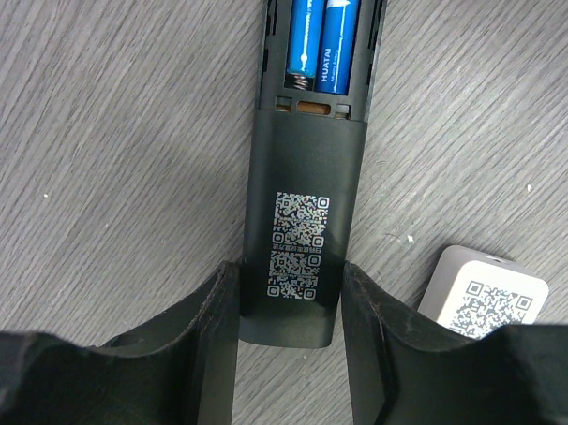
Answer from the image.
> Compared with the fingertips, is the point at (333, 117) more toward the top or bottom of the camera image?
The point at (333, 117) is nearer the top of the camera image than the fingertips.
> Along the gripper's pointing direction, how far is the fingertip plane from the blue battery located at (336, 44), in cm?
The axial distance from the jaws to the blue battery located at (336, 44) is 3.9cm.
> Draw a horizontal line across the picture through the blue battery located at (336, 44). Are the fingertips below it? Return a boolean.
True.
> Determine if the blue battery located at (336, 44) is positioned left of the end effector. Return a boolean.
False
